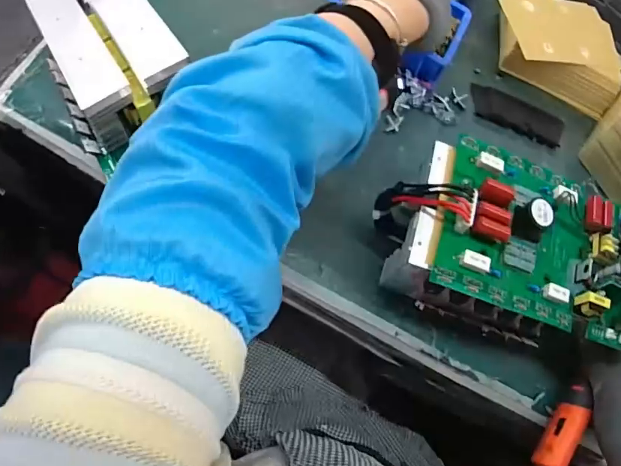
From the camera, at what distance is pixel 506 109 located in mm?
488

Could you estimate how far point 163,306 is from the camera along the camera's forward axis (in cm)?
17.6

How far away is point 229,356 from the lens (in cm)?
19.4

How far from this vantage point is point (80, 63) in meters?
0.34

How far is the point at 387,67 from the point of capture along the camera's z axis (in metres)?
0.32

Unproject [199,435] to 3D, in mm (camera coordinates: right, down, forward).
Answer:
(-39, 81, 168)

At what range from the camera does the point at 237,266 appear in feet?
0.67

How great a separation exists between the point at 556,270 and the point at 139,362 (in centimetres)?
31.5

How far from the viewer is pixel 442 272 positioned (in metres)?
0.32

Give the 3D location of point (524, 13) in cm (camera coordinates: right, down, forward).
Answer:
(26.6, -23.0, 45.1)

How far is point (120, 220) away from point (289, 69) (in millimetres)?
123

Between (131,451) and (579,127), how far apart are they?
56.8 centimetres

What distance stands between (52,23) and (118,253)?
294mm

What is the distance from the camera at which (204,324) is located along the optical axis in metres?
0.18

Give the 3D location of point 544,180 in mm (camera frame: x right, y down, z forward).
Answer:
(203, -35, 355)

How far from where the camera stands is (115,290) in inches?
7.00
